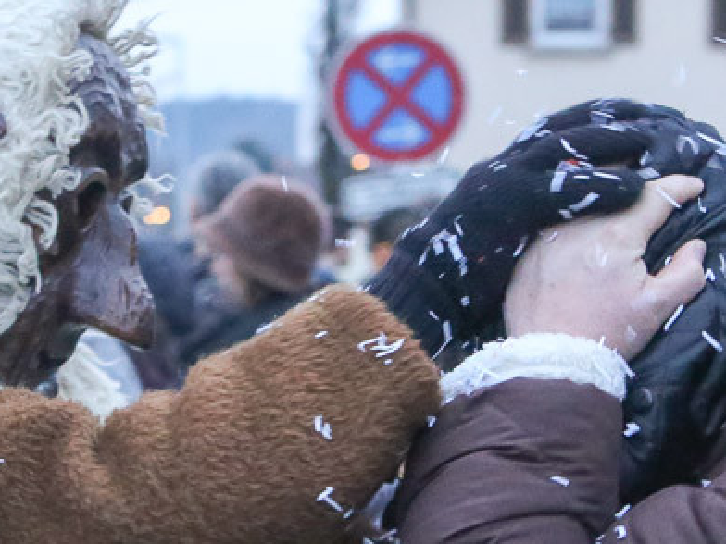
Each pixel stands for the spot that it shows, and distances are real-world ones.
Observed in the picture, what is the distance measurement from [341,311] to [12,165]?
423 mm

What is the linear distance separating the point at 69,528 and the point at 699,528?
582 millimetres

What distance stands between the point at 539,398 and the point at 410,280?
0.78 feet

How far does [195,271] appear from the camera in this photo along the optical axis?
6665mm

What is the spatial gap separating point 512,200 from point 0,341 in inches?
24.7

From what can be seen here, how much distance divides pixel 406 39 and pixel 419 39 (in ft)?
0.20

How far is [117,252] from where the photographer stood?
1959 millimetres

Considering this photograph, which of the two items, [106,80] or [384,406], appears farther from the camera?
[106,80]

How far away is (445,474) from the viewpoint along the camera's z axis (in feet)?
4.93

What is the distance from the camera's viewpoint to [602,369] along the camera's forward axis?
4.93 feet

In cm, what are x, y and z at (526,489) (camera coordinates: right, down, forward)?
(14, 18, 145)

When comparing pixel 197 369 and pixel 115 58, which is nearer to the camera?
pixel 197 369

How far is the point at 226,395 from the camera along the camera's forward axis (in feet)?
5.36

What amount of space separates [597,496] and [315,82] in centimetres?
1539

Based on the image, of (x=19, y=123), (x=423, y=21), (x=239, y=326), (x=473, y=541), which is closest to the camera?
(x=473, y=541)

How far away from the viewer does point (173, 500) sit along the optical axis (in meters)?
1.59

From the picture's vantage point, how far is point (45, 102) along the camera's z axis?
6.17ft

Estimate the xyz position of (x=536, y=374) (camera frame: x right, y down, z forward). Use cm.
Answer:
(15, 9, 150)

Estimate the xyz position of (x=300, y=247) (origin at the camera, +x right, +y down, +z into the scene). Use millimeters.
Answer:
(-201, -79, 5662)

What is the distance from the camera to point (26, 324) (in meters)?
1.90

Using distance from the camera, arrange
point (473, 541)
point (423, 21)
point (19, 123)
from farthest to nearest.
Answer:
point (423, 21) > point (19, 123) > point (473, 541)

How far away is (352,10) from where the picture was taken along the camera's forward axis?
46.9ft

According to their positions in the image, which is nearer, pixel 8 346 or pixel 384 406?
pixel 384 406
